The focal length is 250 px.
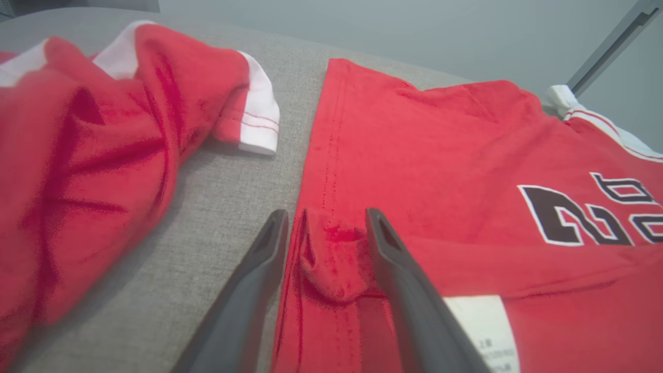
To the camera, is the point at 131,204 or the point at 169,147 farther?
the point at 169,147

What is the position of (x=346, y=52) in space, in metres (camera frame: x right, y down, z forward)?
(0.018, -0.140, 0.280)

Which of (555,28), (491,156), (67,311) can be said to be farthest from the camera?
(555,28)

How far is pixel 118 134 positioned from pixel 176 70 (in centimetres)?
3.9

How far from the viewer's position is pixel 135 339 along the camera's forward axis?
0.277ft

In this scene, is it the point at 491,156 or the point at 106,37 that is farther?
the point at 106,37

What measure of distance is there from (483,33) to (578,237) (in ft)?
1.79

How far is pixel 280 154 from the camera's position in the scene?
0.487ft

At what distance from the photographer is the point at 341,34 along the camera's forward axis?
1.786 feet

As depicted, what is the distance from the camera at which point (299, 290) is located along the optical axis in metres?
0.10

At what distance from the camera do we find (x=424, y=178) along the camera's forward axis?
0.15m

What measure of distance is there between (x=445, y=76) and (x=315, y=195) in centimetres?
24.9

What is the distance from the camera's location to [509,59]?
571 mm

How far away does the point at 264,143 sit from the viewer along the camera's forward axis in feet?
0.45

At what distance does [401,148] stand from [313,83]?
95mm

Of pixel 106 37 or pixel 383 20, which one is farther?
pixel 383 20

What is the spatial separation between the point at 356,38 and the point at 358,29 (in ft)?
0.06

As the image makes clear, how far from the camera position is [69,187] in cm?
7.6

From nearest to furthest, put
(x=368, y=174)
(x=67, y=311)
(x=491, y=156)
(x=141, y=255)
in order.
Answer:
(x=67, y=311)
(x=141, y=255)
(x=368, y=174)
(x=491, y=156)

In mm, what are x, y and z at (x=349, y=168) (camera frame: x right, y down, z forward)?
(11, -7, 146)

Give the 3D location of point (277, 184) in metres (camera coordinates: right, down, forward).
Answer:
(-0.027, 0.002, 0.134)

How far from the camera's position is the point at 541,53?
21.89 inches

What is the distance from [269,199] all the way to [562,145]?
243 mm
